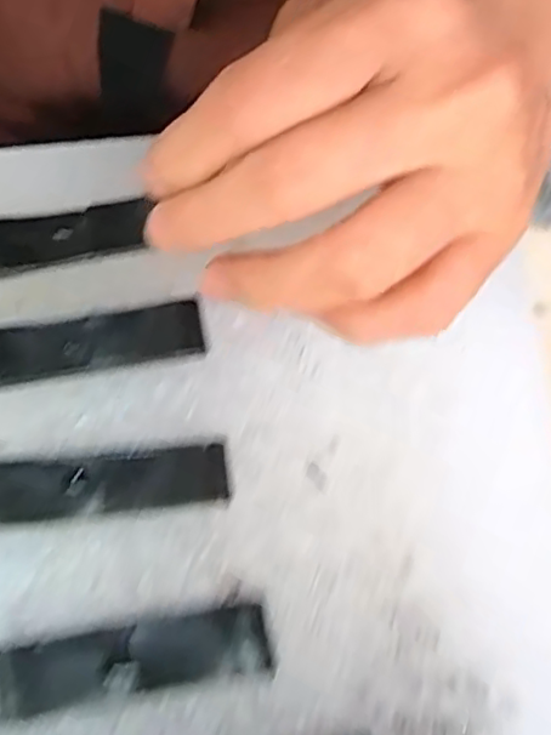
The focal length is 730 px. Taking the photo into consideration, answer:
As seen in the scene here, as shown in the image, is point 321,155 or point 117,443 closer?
point 321,155

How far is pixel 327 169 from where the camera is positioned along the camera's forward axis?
150 mm

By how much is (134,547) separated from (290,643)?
4.5cm

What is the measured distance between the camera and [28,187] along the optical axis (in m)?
0.20

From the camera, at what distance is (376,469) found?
20.4 cm

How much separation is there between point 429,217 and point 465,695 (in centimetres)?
11.6

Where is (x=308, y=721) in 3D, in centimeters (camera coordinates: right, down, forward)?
(0.6, 8.2, 19.1)

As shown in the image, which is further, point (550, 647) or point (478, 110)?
point (550, 647)

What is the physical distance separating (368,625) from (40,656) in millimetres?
81

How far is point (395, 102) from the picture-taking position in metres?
0.15

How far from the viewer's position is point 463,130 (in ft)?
0.51

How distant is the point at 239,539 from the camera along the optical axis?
7.72 inches

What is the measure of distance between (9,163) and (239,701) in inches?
6.15

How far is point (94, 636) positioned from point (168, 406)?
5.8 cm

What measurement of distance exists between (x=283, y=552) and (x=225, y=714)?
0.04m

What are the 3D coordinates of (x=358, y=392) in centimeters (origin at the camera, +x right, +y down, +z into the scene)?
(2.1, 0.5, 20.7)

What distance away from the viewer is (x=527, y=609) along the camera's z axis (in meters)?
0.20

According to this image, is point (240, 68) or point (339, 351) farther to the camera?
point (339, 351)

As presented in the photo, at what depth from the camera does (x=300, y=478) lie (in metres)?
0.20

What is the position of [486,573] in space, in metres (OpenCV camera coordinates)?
(0.051, 0.049, 0.202)

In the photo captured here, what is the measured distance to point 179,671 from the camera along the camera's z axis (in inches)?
7.31
